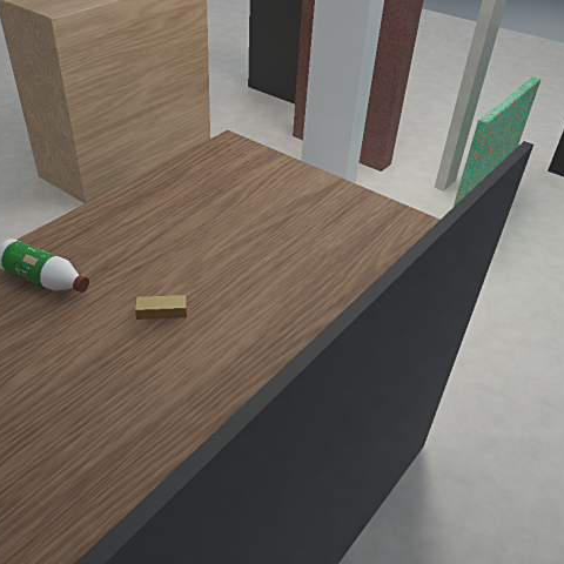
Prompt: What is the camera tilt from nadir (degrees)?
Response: ~49 degrees.

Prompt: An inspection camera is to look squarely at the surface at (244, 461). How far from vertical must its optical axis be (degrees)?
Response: ~90 degrees.

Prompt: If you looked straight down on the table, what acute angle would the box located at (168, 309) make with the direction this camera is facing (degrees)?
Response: ~80 degrees.

